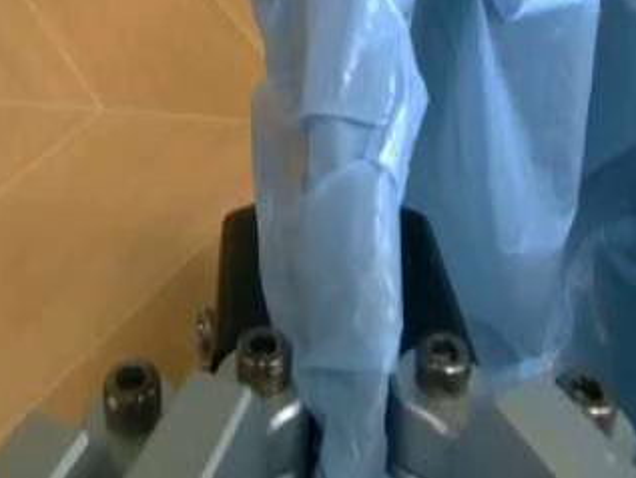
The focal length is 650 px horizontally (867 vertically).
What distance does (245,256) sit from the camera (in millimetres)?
112

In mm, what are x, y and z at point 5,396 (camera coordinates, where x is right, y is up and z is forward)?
(-232, -87, 463)

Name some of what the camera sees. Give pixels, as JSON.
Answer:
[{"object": "blue bag", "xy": [566, 9]}]

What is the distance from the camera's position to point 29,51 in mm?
581

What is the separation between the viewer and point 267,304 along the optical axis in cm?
9.9

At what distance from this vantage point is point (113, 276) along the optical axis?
19.85 inches

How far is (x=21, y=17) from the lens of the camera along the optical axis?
23.44 inches

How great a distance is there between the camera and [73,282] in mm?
500

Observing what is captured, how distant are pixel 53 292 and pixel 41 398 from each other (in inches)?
2.54

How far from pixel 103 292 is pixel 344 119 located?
0.45 metres

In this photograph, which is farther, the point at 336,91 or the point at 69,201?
the point at 69,201

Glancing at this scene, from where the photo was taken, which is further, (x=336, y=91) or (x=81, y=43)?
(x=81, y=43)

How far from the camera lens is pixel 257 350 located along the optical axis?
91 millimetres

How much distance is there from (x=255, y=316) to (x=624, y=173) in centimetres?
14.6

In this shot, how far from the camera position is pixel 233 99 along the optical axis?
1.881 feet

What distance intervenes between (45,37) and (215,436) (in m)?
0.59

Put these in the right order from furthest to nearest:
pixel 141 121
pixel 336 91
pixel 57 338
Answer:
pixel 141 121, pixel 57 338, pixel 336 91

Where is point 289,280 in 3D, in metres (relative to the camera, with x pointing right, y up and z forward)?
(-0.004, -0.004, 0.090)
